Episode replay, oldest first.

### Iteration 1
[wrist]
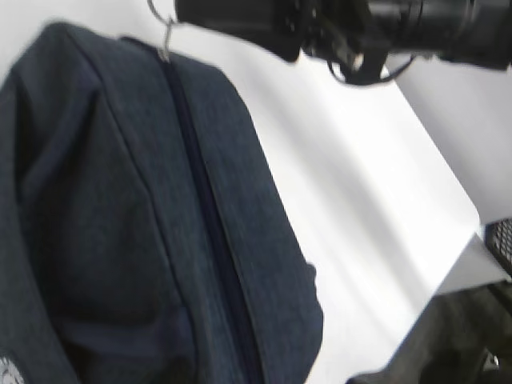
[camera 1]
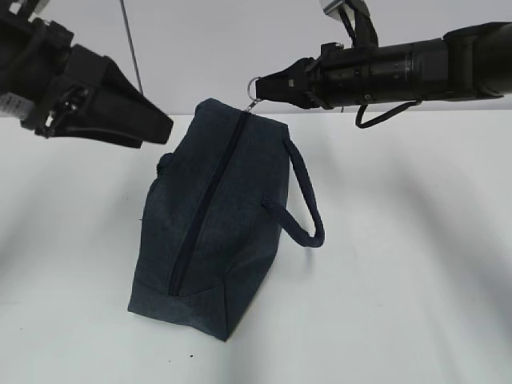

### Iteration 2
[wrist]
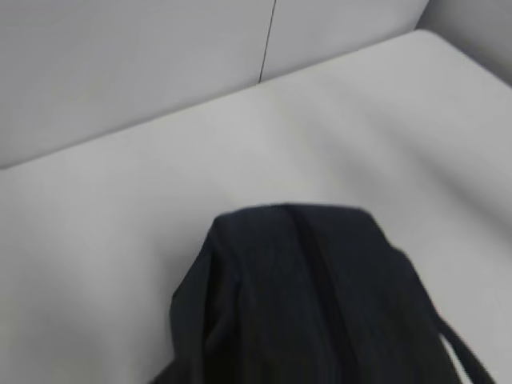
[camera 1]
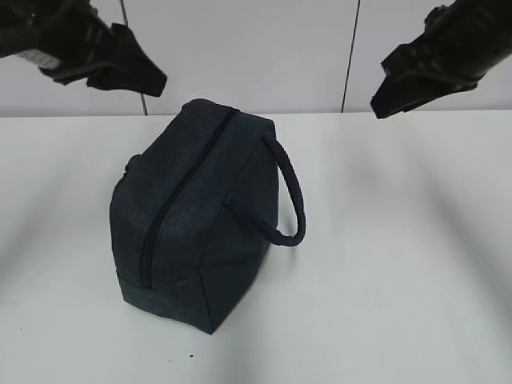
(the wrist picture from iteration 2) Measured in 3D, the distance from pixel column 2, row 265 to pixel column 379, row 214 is 43.1cm.
